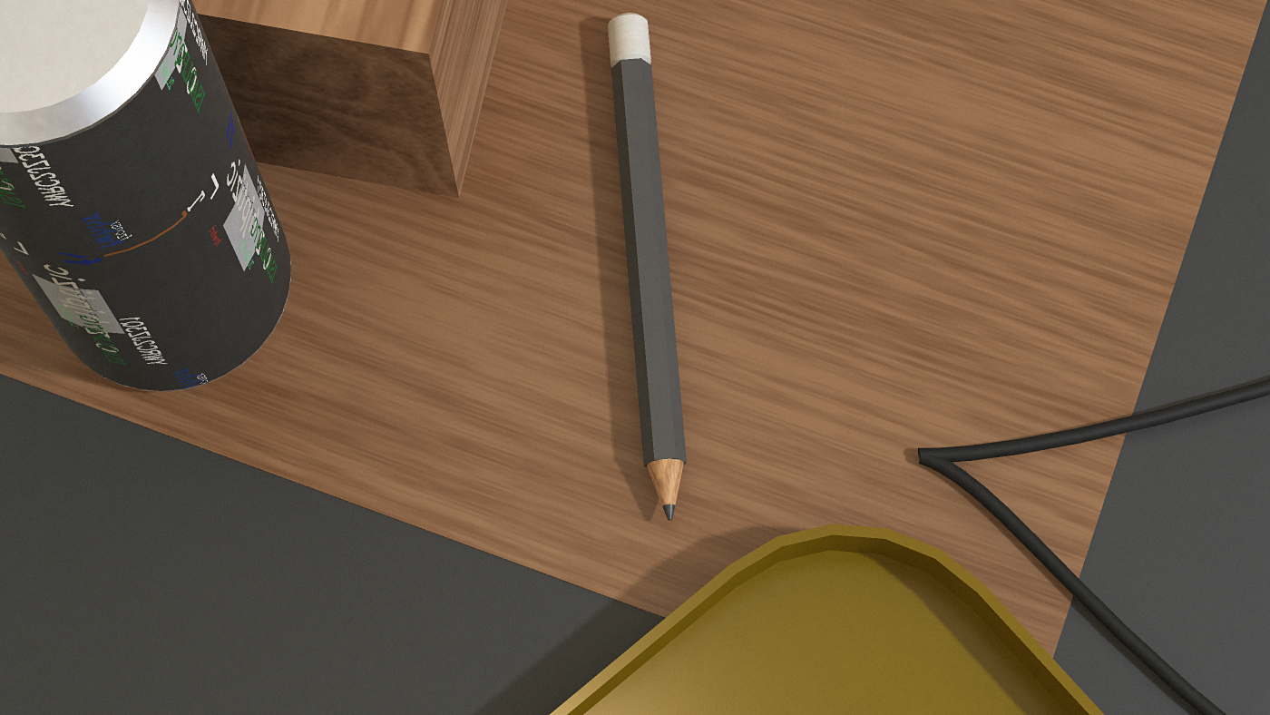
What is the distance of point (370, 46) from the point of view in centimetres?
46.8

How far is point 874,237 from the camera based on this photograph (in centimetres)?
52.7

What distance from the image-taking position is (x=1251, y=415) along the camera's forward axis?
512 mm

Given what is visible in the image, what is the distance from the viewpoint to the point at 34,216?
0.423 m

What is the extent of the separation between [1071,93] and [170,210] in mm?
212

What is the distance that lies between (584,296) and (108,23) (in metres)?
0.154

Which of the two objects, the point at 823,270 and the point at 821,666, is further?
the point at 823,270

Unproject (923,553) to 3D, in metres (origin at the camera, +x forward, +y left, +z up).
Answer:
(0.487, -0.059, -0.040)

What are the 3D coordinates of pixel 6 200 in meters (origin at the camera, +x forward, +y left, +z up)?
(0.418, 0.110, 0.028)

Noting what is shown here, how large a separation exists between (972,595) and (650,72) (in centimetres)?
13.9

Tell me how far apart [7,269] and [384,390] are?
89mm

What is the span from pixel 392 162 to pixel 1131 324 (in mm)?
165

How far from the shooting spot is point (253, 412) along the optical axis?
51.6 centimetres

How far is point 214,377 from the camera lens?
0.512 m

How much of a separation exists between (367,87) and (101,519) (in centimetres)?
11.0

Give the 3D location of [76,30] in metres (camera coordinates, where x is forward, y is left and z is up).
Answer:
(0.397, 0.093, 0.055)

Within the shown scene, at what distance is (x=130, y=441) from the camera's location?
51.4 cm

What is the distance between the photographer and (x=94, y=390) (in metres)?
0.518

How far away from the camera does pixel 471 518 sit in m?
0.507

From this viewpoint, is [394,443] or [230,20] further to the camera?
[394,443]

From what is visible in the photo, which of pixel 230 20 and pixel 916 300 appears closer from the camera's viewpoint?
pixel 230 20
